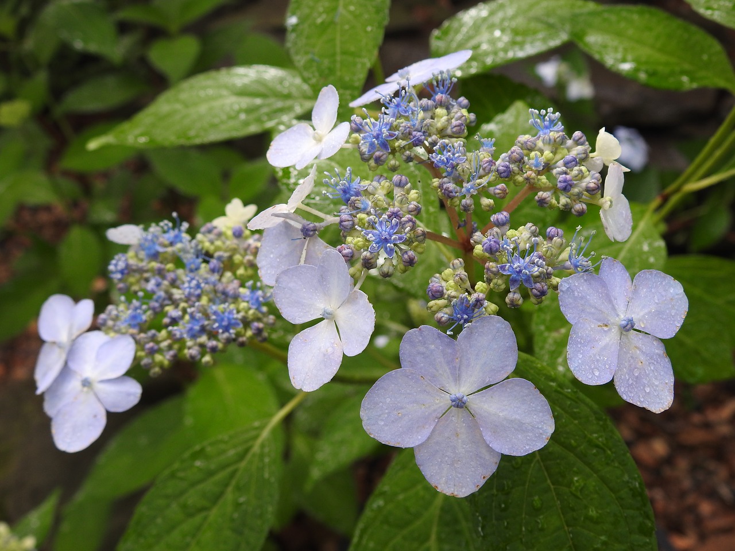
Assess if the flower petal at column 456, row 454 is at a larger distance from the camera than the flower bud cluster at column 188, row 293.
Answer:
no
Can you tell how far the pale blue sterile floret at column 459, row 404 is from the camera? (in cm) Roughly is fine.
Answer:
16 centimeters from the camera.
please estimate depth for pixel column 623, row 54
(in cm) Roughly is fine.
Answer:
The camera is 23 centimeters from pixel column 623, row 54.
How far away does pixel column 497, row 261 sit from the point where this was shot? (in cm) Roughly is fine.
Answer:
That's 17 centimeters.
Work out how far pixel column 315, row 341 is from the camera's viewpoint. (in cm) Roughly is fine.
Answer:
Depth: 17 centimeters.
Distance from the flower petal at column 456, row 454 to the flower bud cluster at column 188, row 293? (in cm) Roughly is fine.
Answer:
Estimated: 7 centimeters.
